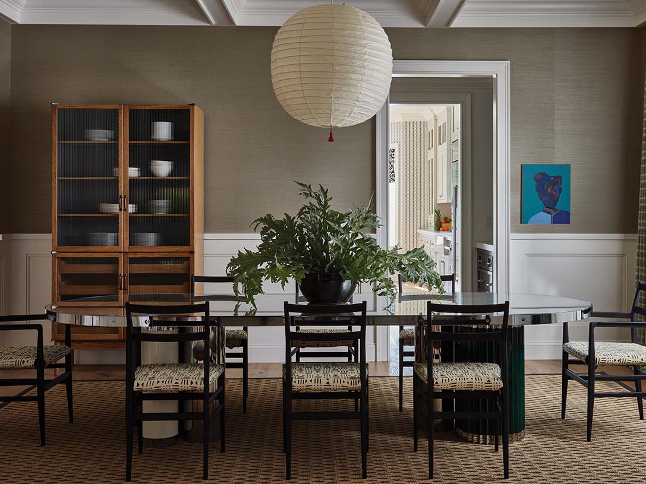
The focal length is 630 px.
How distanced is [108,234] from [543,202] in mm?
3675

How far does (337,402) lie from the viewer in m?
4.07

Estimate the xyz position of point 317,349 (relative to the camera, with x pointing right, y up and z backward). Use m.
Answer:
(-0.05, -0.90, -5.27)

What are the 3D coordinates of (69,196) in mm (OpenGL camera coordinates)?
(-2034, 363, -5064)

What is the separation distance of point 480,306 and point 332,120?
4.29 feet

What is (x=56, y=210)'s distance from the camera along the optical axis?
499 cm

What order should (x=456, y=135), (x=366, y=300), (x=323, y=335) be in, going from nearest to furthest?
(x=323, y=335)
(x=366, y=300)
(x=456, y=135)

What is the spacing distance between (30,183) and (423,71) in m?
3.50

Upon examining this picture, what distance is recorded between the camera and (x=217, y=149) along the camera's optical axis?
5423 millimetres

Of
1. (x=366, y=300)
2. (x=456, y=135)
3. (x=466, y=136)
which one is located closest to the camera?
(x=366, y=300)

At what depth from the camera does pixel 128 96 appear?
5384 millimetres

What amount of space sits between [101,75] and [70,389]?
284 centimetres

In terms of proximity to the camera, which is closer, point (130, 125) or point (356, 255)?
point (356, 255)

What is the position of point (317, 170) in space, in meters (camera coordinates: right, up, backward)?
(-0.05, 0.62, -5.44)

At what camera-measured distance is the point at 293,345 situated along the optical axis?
3.70 meters

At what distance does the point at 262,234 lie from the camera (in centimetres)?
341

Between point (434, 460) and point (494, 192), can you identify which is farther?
point (494, 192)

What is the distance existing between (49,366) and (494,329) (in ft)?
8.16

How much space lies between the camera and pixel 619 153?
545 cm

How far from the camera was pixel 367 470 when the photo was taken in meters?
3.03

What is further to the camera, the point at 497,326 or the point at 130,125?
the point at 130,125

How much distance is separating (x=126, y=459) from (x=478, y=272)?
186 inches

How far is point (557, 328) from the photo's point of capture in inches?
217
